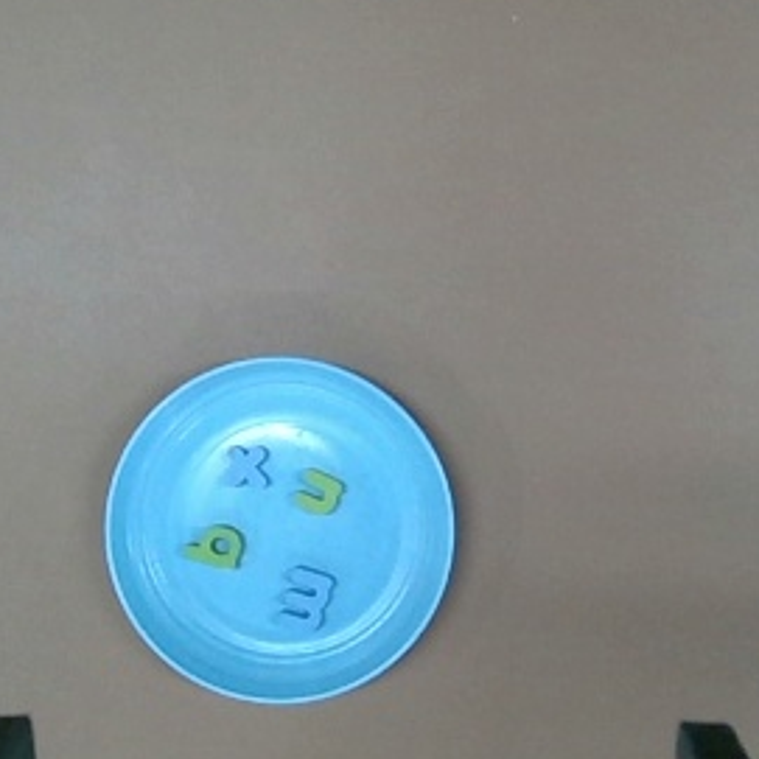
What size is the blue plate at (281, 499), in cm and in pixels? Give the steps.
Physical size ≈ 19.8 cm
Edges: (107, 530), (452, 530)
Apparent size = 452 − 107 = 345 px
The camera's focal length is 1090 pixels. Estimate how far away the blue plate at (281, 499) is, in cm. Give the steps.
Distance from the camera = focal length × physical size ÷ apparent size = 1090 × 19.8 ÷ 345 = 62.6 cm
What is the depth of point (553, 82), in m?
0.644
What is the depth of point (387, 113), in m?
0.643
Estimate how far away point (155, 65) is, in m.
0.640
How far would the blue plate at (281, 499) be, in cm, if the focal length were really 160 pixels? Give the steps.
Distance from the camera = focal length × physical size ÷ apparent size = 160 × 19.8 ÷ 345 = 9.2 cm
